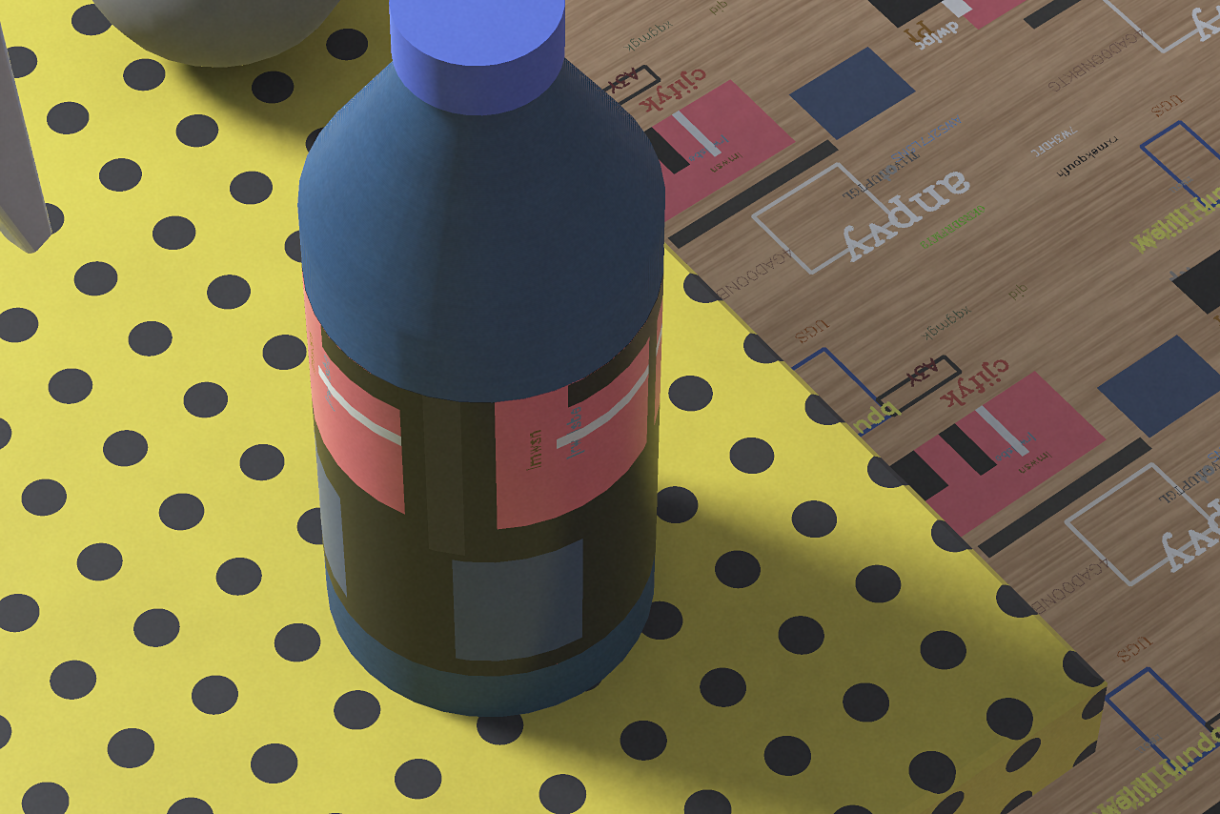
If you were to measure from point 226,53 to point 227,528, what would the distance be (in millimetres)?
110

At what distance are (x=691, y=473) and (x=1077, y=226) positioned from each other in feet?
3.434

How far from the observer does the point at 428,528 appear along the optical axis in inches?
32.95

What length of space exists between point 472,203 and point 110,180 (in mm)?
208

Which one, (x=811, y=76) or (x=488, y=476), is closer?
(x=488, y=476)

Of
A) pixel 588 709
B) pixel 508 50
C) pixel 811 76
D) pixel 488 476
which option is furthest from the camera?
pixel 811 76

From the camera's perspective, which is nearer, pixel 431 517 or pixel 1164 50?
pixel 431 517

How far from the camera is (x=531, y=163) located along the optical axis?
0.777 m

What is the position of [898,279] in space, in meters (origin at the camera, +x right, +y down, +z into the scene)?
(0.124, -0.055, 1.930)

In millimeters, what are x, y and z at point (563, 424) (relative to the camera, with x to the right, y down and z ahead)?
(-8, 3, 814)

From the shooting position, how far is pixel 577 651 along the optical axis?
2.877 ft

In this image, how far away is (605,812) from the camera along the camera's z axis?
0.874 m

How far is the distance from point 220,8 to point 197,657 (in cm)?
14.3

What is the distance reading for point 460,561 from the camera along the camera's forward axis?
843 millimetres

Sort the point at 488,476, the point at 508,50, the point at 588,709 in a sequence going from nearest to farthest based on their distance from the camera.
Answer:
1. the point at 508,50
2. the point at 488,476
3. the point at 588,709

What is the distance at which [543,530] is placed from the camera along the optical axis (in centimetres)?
83.8

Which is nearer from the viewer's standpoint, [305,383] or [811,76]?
[305,383]

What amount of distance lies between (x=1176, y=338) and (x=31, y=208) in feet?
4.369

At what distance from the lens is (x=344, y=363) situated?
81.1 cm

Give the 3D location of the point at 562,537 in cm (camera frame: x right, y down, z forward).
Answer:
(-0.9, 2.4, 84.2)

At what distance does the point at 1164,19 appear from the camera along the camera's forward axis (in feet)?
6.624

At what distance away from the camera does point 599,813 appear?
874 millimetres

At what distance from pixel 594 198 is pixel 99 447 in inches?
6.99
